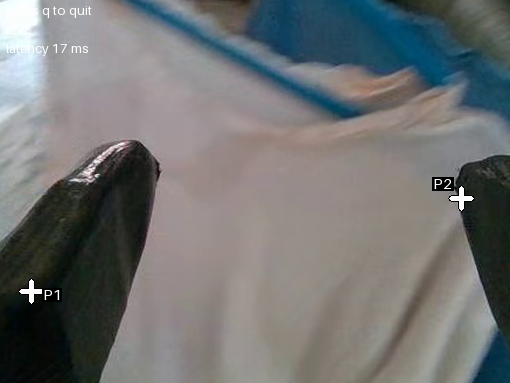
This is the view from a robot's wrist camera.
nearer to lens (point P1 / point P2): point P1
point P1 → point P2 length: 0.09m
